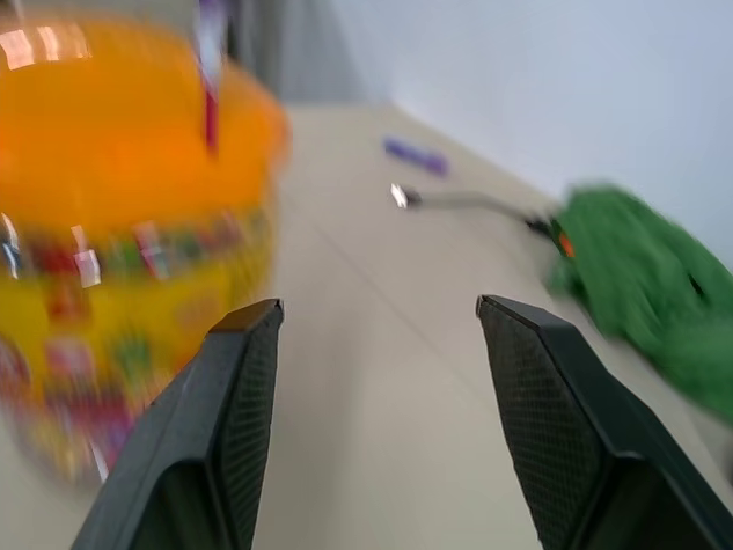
Operator: Note to self: check how much farther point (691, 275) is from the camera than point (598, 457). Answer in a sentence.
Robot: Subtracting the depth of point (598, 457) from that of point (691, 275) gives 37.3 cm.
Operator: Is point (347, 273) farther from the camera than point (246, 499)? Write 1 for yes and 0 for no.
Robot: 1
Operator: How far does point (660, 390) sit from point (598, 457)? Answer in a sentence.
Robot: The distance of point (598, 457) from point (660, 390) is about 40.1 cm.
Operator: From point (347, 273), how far is point (631, 205)? Answer in a sentence.
Robot: Point (347, 273) and point (631, 205) are 30.6 cm apart.
Operator: For this photo, is point (660, 390) or point (631, 205) closer to the camera? Answer in a sentence.
Robot: The nearer to the camera, of point (660, 390) and point (631, 205), is point (660, 390).
Operator: Range to point (550, 292)? Answer in a sentence.
Robot: Point (550, 292) has a depth from the camera of 45.0 cm.
